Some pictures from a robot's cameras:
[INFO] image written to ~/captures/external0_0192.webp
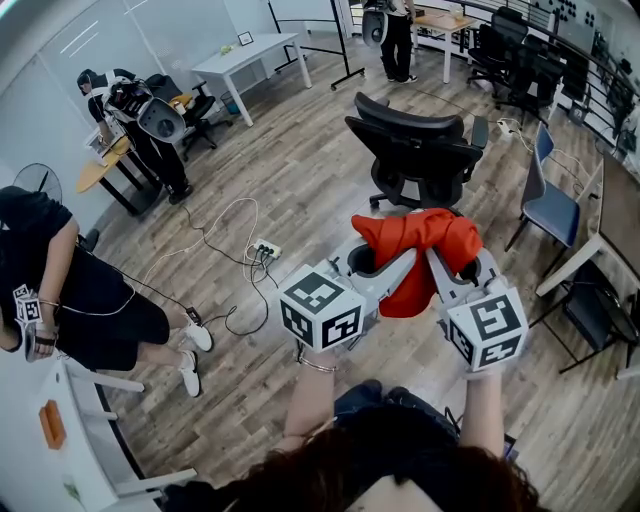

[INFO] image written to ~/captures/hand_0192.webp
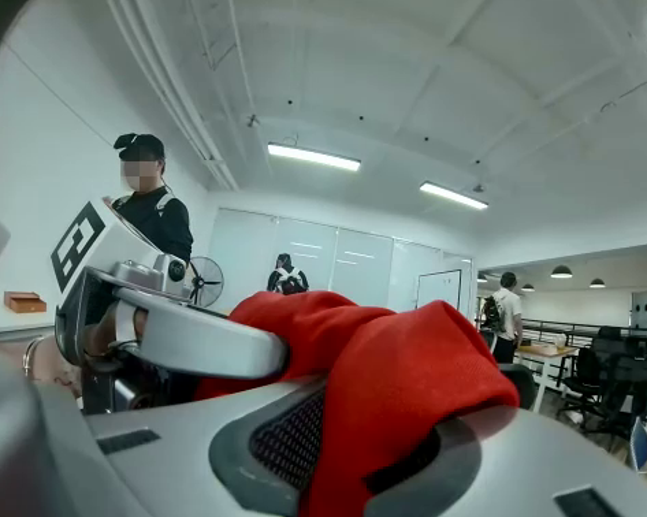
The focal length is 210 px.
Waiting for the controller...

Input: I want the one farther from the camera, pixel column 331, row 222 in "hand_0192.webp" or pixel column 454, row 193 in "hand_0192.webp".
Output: pixel column 331, row 222 in "hand_0192.webp"
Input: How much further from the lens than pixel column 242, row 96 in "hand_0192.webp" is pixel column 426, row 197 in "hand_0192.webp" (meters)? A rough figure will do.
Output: 1.5
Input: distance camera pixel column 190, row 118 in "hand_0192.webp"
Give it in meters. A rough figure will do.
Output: 2.0
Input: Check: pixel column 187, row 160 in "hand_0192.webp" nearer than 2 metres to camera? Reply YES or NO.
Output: NO
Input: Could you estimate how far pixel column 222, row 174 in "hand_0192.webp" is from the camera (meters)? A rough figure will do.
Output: 3.3
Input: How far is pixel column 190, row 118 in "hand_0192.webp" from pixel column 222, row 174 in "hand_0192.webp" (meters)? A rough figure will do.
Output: 1.4
